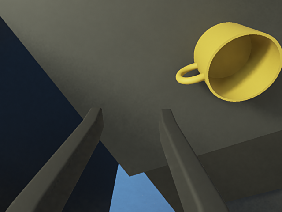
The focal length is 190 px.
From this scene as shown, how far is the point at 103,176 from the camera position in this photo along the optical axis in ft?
2.488

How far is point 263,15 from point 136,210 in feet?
5.729

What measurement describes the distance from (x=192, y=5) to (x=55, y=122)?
56.3cm

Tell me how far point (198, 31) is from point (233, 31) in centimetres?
6.9

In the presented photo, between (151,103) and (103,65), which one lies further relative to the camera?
(151,103)

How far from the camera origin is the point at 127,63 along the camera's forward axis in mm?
320

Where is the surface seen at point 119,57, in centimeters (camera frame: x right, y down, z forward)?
(-3.6, -8.2, 31.6)

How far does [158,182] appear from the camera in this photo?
48.2cm

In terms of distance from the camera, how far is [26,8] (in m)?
0.284

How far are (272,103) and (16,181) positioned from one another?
0.588 meters

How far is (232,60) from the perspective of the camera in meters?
0.305

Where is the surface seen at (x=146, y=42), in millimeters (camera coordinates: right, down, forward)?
(9, -102, 301)

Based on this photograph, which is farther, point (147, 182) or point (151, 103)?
point (147, 182)

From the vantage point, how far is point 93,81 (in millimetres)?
342

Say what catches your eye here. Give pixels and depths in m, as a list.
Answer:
- mug (235, 62): 0.306 m

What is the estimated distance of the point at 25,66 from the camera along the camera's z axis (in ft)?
2.040

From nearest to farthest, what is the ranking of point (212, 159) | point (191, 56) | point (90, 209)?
point (191, 56), point (212, 159), point (90, 209)

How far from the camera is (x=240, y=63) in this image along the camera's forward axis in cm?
30.7
